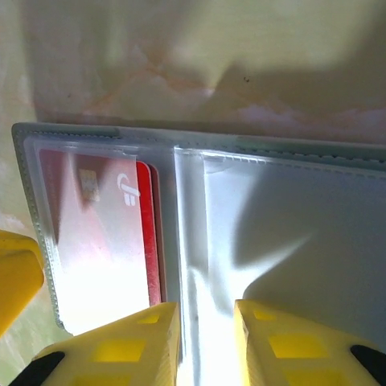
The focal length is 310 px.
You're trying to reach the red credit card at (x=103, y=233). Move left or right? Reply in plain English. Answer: Left!
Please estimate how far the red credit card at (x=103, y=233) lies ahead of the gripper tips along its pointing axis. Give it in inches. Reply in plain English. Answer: 1.2 inches more.
